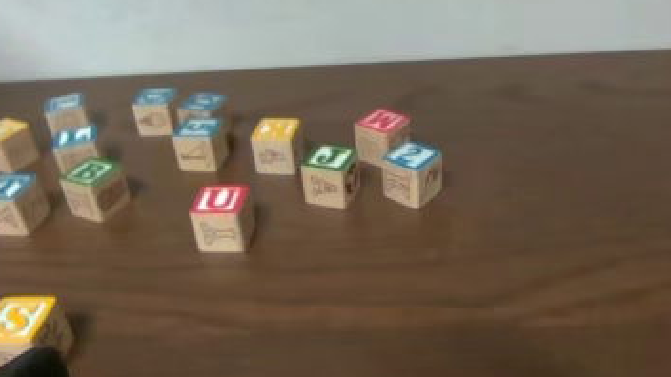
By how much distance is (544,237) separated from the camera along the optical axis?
14.68 inches

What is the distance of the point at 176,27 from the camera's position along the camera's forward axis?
24.07 inches

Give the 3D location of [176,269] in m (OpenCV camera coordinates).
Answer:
(-0.095, 0.048, 0.380)

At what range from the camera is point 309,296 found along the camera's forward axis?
1.149 ft

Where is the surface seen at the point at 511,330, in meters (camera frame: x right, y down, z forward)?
(0.091, 0.073, 0.316)

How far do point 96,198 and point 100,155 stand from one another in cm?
6.5

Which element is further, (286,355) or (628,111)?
(628,111)

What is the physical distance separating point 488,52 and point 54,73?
17.60 inches

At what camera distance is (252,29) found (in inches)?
23.88

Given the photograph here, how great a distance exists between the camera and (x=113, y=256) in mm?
397

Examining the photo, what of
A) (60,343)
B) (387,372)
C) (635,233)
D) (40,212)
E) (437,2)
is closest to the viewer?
(387,372)

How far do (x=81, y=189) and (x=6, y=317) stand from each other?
0.12 metres

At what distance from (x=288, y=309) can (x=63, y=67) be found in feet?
1.44

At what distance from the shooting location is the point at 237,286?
0.36 metres

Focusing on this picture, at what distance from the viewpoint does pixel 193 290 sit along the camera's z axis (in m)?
0.36

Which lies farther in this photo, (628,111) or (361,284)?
(628,111)

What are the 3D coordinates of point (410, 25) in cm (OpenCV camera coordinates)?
(7.4, -15.9, 59.3)

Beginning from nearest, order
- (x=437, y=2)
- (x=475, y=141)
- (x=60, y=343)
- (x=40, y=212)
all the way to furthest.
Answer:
1. (x=60, y=343)
2. (x=40, y=212)
3. (x=475, y=141)
4. (x=437, y=2)

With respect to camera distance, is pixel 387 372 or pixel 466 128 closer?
pixel 387 372

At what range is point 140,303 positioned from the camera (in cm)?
35.9

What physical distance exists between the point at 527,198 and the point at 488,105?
13.7 cm

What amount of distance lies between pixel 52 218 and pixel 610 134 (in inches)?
16.22

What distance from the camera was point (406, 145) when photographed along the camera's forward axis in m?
0.42
